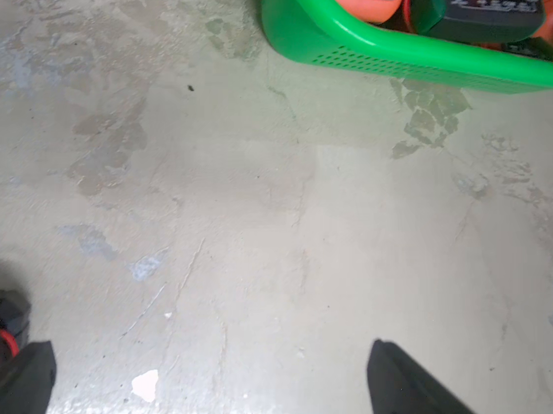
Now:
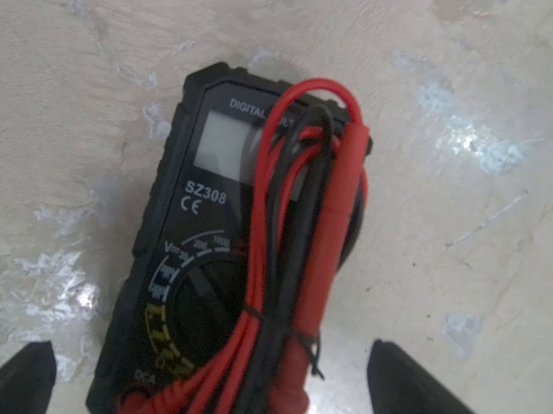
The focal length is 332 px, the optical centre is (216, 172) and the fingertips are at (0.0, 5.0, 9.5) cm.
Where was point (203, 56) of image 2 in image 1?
out of view
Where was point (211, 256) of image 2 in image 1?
out of view
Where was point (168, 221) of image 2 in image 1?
out of view
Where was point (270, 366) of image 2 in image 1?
out of view
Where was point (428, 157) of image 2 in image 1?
[98, 284]
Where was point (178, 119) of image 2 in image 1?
out of view
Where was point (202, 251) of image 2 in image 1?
out of view
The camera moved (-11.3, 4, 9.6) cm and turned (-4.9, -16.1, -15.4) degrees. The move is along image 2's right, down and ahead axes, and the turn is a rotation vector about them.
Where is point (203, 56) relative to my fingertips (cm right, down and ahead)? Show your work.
In image 1: out of view, so can't triangulate
Estimated depth ~ 13.1 cm
Right of the camera ~ -0.5 cm
Down from the camera ~ -4.3 cm
Offset = (right, down, depth) - fingertips = (-0.5, -4.3, 13.1) - (0.0, 5.0, 9.5) = (-0.5, -9.3, 3.6) cm
Is that point where the fingertips would close? no
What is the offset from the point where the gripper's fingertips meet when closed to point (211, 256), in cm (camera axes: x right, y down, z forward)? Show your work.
In image 1: out of view, so can't triangulate
Estimated depth ~ 10.6 cm
Right of the camera ~ -0.1 cm
Down from the camera ~ 2.5 cm
Offset = (right, down, depth) - fingertips = (-0.1, 2.5, 10.6) - (0.0, 5.0, 9.5) = (-0.1, -2.5, 1.1) cm
Is that point where the fingertips would close? no
